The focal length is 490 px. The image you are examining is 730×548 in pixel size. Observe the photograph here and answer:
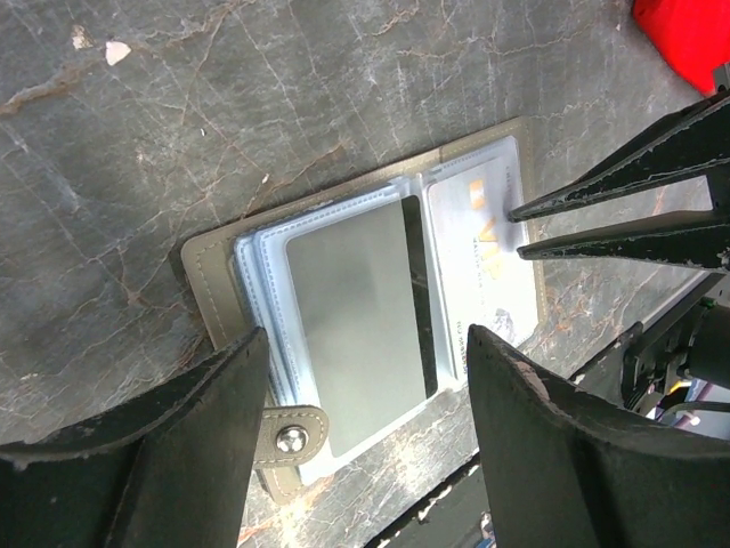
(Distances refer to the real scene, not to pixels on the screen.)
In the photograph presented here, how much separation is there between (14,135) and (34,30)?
2.3cm

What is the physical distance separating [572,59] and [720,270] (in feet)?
0.41

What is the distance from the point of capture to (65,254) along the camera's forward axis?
0.398ft

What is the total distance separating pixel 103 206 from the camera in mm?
124

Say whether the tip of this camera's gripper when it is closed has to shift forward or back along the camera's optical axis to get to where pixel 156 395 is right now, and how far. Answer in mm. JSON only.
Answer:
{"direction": "back", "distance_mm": 57}

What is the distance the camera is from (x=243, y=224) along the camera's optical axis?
0.15 meters

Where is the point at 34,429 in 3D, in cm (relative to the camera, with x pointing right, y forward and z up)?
(-8.5, 12.7, -4.0)

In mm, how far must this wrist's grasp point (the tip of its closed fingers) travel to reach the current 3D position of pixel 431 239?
52

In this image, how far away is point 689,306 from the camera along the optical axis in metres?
0.38

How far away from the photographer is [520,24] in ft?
0.66

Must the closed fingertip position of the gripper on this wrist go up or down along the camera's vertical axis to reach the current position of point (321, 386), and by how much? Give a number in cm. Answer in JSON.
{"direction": "down", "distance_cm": 1.9}

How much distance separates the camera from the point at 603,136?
260 millimetres

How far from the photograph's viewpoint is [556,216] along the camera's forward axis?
9.88 inches

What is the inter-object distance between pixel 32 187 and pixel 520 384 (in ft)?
0.38

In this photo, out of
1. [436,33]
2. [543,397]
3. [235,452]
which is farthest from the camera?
[436,33]

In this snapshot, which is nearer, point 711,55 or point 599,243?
point 599,243

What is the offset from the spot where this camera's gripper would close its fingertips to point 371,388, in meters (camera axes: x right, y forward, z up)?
(0.002, 0.032, -0.023)

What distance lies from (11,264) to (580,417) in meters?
0.12

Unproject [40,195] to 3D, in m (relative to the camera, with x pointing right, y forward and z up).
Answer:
(-0.076, 0.116, 0.018)

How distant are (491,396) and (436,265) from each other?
0.08 meters

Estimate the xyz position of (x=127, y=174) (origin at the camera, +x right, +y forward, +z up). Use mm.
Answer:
(-60, 126, 25)

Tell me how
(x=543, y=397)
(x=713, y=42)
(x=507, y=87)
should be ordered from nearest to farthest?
(x=543, y=397)
(x=507, y=87)
(x=713, y=42)

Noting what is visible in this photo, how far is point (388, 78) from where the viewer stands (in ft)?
0.55

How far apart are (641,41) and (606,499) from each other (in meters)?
0.28

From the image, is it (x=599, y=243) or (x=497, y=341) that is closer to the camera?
(x=497, y=341)

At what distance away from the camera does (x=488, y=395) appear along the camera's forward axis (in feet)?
0.39

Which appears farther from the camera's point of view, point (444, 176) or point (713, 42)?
point (713, 42)
